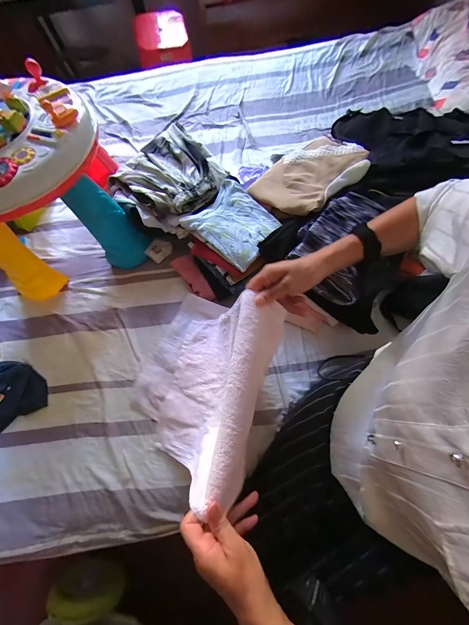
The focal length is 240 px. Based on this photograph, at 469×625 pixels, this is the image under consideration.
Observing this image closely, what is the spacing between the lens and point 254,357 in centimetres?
36.6

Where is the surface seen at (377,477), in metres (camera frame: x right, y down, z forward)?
(0.185, 0.212, 0.315)

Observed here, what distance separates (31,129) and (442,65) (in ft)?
4.564

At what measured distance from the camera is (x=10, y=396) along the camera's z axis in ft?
1.942

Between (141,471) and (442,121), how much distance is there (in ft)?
4.277

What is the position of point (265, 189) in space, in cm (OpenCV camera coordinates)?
(8.2, -32.7, 65.0)

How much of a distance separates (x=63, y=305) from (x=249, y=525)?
0.690 m

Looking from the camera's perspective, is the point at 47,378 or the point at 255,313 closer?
the point at 255,313

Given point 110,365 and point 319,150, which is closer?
point 110,365

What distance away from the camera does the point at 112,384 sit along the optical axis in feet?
1.929

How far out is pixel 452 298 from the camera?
229 mm

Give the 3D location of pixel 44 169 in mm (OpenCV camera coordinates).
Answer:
(-359, -270, 462)

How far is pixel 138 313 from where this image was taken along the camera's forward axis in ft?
2.135

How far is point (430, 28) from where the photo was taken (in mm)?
1003

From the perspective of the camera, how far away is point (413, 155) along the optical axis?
2.318ft

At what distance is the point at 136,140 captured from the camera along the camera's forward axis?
0.926m

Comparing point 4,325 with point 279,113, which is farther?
point 279,113

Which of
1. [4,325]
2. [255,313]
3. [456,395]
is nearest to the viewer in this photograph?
[456,395]

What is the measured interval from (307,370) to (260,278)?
30.8cm

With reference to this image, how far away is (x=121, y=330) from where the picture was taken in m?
0.635

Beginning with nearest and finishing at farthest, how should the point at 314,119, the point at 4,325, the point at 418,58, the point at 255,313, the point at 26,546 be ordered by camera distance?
the point at 255,313
the point at 26,546
the point at 4,325
the point at 314,119
the point at 418,58

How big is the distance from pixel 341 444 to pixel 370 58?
1.539m

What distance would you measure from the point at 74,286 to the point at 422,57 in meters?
1.637
